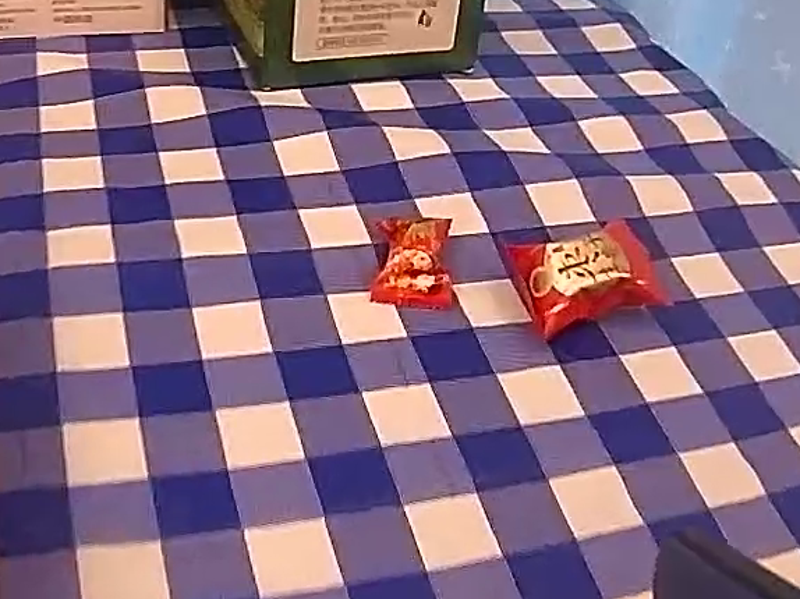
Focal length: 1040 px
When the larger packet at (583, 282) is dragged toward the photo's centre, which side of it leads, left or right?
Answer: left
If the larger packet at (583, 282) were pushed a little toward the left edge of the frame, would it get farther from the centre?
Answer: no
